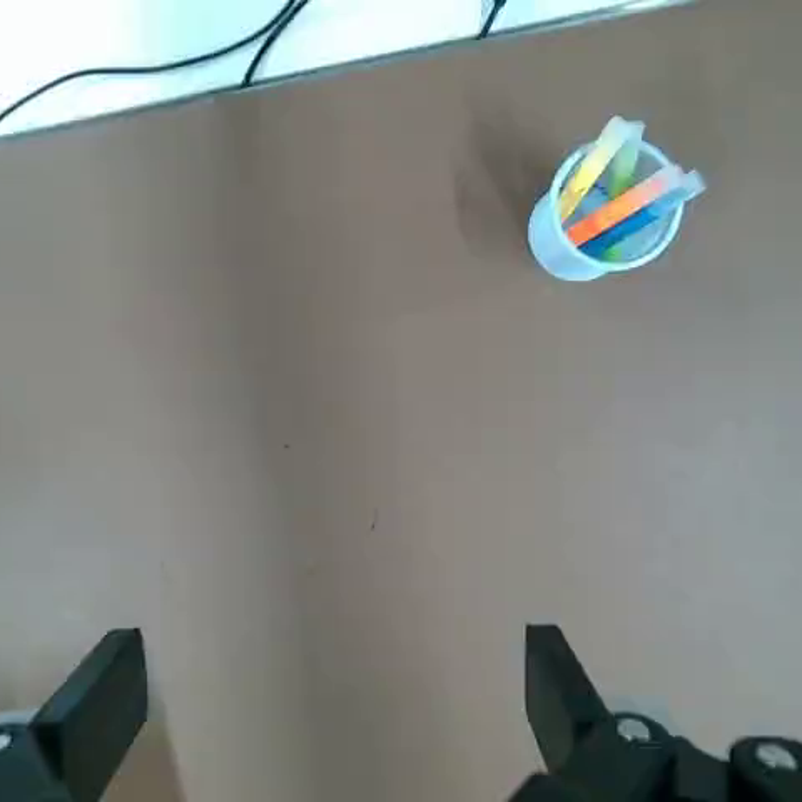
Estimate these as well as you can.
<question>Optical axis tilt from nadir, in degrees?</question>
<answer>3</answer>
